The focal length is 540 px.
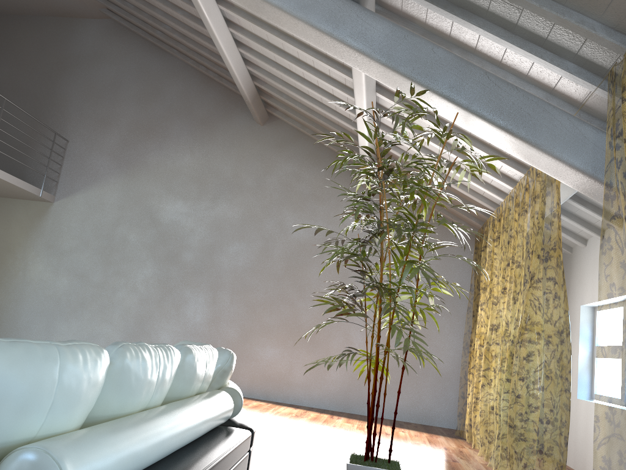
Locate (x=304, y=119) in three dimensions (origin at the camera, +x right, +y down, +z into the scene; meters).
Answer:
(-0.12, -1.64, 7.70)

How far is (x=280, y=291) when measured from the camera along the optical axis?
7.93 metres

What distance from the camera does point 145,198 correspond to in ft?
27.9

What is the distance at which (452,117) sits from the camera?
371cm

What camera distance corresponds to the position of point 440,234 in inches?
309

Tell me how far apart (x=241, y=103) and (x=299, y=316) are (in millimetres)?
3505

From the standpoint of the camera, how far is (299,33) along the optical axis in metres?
3.98

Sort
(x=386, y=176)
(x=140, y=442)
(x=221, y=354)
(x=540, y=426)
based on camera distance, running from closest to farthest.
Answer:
(x=140, y=442) → (x=221, y=354) → (x=386, y=176) → (x=540, y=426)

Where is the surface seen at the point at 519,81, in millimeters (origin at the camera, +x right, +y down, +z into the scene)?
(1479, -1094, 3874)

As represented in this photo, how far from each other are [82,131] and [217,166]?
240 centimetres

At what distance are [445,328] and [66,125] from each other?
22.4 ft

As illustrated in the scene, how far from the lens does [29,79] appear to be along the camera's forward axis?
9215 mm

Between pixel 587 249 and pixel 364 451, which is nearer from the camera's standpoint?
pixel 364 451

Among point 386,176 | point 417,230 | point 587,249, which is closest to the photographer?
point 386,176

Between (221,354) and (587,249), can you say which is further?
(587,249)

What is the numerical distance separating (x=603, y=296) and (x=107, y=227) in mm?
8277

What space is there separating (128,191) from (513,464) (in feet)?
40.4

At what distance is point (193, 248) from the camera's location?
27.0 ft

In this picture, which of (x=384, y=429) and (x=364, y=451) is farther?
(x=384, y=429)

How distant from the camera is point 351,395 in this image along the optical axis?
7.51 meters

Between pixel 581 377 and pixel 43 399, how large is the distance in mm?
5684

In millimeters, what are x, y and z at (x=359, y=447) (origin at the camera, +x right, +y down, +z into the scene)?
(427, 1936, 4954)

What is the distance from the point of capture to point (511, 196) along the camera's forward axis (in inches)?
549
